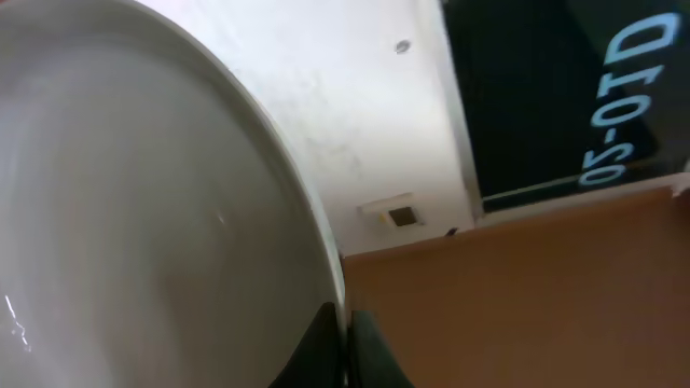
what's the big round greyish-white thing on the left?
a plate
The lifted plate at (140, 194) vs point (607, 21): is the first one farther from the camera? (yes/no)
no
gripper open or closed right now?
closed on a rim
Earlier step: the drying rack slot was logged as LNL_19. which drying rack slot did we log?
LNL_19
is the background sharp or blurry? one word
blurry
